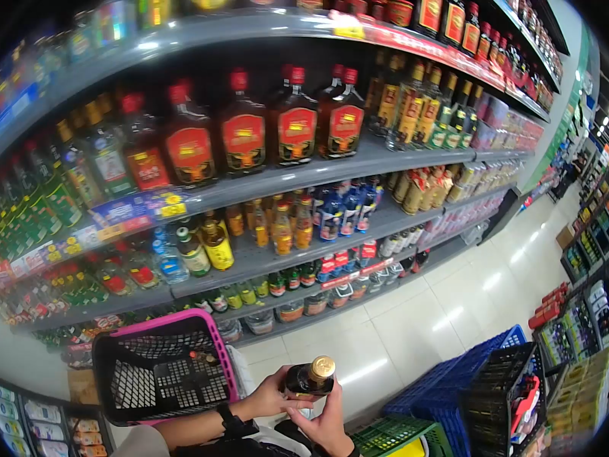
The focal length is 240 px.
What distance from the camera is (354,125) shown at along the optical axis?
19.33 inches

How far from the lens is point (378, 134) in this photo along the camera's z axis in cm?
67.4

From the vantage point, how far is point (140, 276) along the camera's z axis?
55.2 centimetres

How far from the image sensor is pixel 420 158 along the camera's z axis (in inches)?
26.22

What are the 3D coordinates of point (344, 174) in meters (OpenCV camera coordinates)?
(0.102, -0.137, 0.582)

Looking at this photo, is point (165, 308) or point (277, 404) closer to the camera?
point (277, 404)

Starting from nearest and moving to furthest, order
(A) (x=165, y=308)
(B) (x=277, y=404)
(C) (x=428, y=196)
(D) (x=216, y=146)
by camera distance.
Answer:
(B) (x=277, y=404) → (D) (x=216, y=146) → (A) (x=165, y=308) → (C) (x=428, y=196)

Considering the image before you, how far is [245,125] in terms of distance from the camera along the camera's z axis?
398 millimetres

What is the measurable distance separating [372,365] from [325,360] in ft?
4.189

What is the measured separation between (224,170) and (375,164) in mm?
386

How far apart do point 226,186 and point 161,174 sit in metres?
0.143

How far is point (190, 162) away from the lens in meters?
0.399

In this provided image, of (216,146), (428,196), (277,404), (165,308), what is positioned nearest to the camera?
(277,404)

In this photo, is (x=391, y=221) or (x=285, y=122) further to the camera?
(x=391, y=221)

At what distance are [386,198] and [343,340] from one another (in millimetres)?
943

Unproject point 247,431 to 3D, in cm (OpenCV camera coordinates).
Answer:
(-10.8, 39.6, 31.8)

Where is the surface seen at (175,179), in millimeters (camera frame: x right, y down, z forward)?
(-257, -101, 410)

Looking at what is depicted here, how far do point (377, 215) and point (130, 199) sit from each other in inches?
34.66

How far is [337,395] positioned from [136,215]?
0.524 m

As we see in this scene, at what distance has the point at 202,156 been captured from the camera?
401 mm

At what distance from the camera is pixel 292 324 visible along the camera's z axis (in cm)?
127.4

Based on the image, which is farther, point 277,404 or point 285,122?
point 285,122

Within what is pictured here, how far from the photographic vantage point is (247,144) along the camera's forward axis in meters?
0.433
